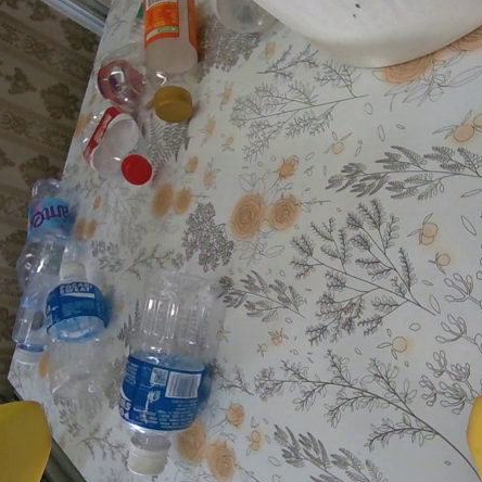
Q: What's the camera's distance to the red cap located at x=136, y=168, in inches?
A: Roughly 18.5 inches
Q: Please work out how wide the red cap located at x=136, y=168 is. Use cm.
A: Roughly 3.5 centimetres
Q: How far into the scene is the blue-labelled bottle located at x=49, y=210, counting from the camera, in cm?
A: Roughly 62.9 centimetres
